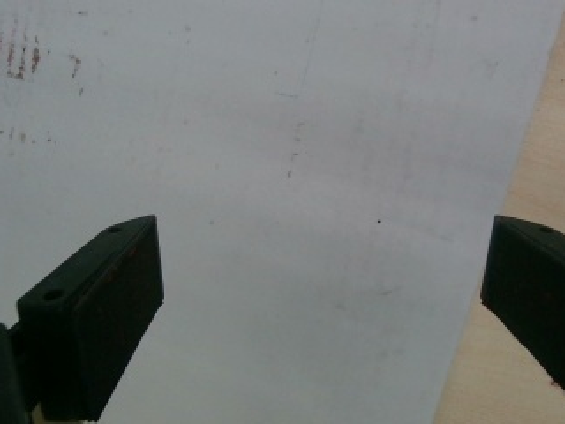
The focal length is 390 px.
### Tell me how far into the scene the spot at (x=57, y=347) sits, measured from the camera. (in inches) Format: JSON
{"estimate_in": 2.4}

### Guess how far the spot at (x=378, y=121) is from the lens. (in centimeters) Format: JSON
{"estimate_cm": 21.5}

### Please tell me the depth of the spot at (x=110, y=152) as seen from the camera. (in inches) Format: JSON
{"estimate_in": 10.1}

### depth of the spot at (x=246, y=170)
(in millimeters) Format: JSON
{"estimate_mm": 234}

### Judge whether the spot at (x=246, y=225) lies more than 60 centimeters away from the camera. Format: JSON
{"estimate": false}

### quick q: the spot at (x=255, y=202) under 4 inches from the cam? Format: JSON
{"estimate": false}

